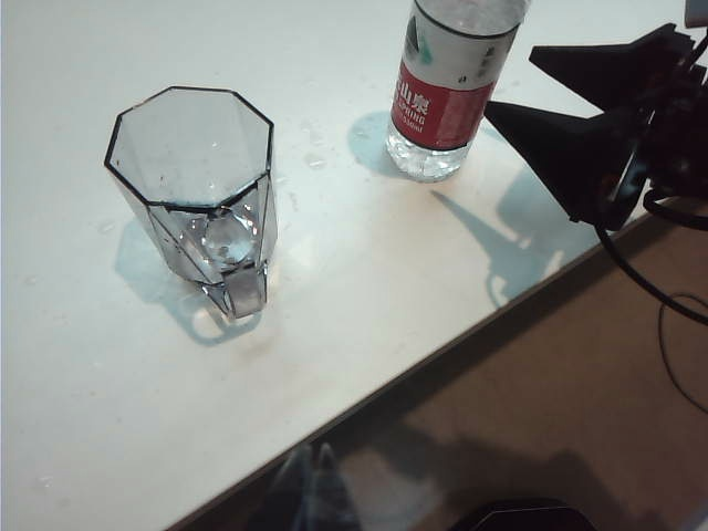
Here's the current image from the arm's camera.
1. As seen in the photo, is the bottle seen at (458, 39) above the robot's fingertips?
Yes
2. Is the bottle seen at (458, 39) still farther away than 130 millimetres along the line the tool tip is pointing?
Yes
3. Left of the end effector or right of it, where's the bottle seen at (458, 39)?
Right
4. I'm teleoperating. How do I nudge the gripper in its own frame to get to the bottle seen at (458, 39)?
Right 59 millimetres, up 54 millimetres and forward 240 millimetres
